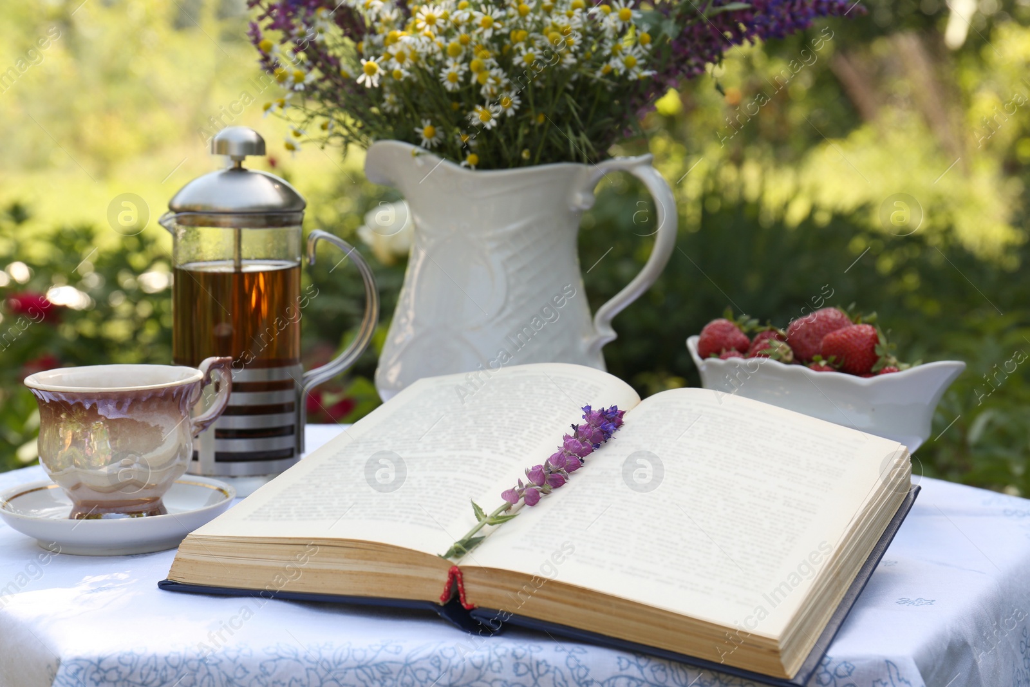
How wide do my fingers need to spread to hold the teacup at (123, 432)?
9 centimeters.

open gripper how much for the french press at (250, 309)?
10 centimeters.

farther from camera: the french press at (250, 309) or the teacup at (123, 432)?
The french press.

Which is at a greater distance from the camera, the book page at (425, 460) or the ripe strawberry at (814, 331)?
The ripe strawberry.

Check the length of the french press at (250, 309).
18 centimeters.

